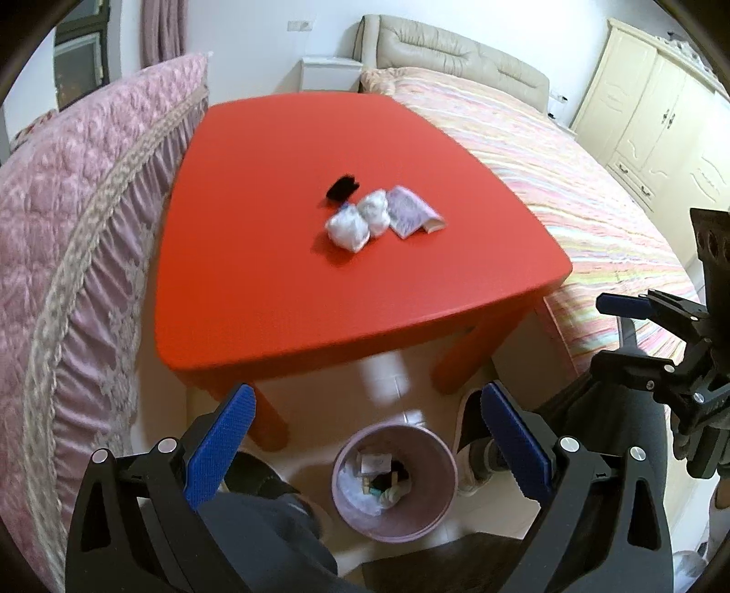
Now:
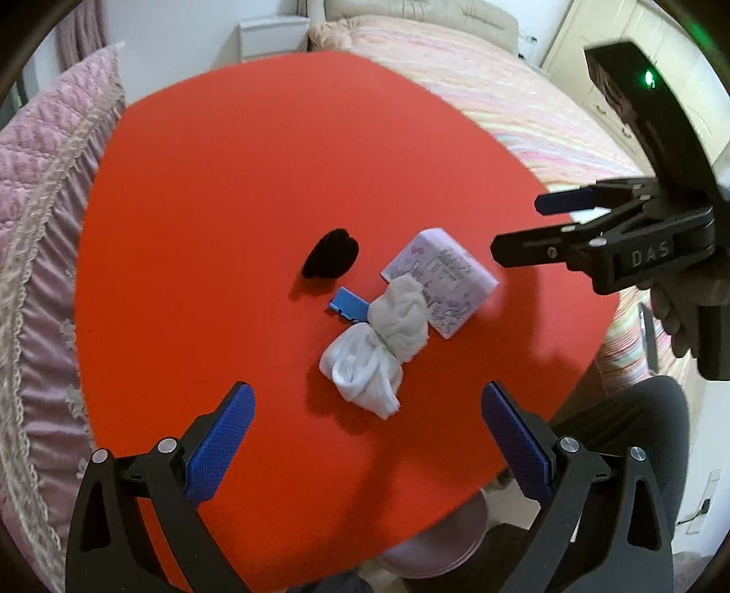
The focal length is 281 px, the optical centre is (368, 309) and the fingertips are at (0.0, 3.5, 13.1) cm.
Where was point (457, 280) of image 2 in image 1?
[414, 208]
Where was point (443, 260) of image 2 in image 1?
[408, 198]
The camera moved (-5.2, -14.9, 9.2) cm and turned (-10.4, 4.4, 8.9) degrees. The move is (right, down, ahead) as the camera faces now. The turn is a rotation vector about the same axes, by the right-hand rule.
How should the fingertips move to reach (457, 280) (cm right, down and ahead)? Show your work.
Match in image 1: (414, 208)
Lens distortion: small
Corrected for the turn = (414, 208) rotated by (10.4, -4.4, -8.9) degrees = (374, 142)
Parallax in y = 142 - 280 = -138 px
Pixels from centre = 142 - 309 = -167 px
Depth = (focal length * move down - pixels from centre * move ahead) / parallax = (281 * (-14.9) - (-167) * 9.2) / (-138) = (-4186.9 - (-1536.4)) / (-138) = -2650.5 / (-138) = 19.2 cm
Right of the camera: about 6.4 cm
Down from the camera: about -2.0 cm
Offset = (right, down, depth) - fingertips = (6.4, -2.0, 19.2) - (0.0, 3.5, 13.1) = (6.4, -5.5, 6.1) cm
Is that point where the fingertips would close? no
